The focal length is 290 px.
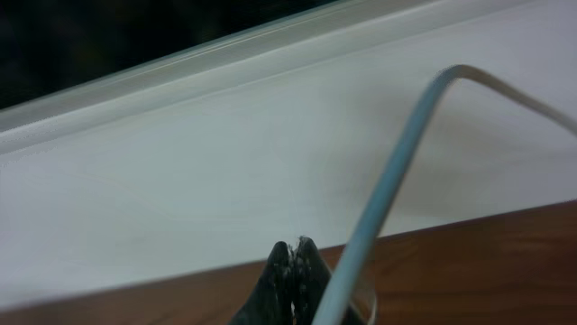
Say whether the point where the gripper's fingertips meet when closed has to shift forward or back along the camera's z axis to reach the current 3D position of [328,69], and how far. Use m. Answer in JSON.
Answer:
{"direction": "forward", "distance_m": 0.176}

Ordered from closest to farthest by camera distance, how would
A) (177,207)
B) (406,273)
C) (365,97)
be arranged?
1. (365,97)
2. (177,207)
3. (406,273)

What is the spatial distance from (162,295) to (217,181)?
32.1cm

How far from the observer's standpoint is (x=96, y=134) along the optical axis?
0.304 m

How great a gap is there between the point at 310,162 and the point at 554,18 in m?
0.260

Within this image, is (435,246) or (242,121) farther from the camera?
(435,246)

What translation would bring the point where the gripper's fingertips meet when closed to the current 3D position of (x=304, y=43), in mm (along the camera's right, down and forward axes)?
(17, -140, 167)

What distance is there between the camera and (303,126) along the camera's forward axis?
31.7 centimetres

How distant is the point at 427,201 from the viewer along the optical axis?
44.2 centimetres

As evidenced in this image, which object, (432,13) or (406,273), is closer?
(432,13)

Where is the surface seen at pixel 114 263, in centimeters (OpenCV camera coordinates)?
(-29.9, 17.8, 50.8)

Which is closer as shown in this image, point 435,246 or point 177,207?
point 177,207

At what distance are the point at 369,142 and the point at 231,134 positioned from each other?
0.158m

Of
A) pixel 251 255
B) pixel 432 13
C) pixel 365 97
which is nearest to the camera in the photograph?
pixel 432 13

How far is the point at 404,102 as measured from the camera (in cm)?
30.4

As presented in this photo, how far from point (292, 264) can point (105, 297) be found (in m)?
0.657

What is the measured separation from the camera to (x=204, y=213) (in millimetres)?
420

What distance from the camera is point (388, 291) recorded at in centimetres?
44.9

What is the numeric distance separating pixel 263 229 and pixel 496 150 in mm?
340

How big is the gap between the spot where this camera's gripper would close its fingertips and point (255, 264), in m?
0.471

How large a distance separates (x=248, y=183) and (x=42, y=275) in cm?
44.9

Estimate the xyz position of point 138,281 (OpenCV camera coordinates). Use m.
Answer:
(-0.288, 0.234, 0.567)

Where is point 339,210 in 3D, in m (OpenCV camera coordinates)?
(0.081, 0.075, 0.442)

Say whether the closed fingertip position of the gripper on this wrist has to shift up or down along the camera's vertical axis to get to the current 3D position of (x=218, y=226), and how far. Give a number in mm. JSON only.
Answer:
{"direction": "down", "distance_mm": 64}

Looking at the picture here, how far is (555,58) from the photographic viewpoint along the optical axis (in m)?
0.280

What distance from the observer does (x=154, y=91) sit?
28.2 cm

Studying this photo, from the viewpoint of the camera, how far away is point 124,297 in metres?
0.563
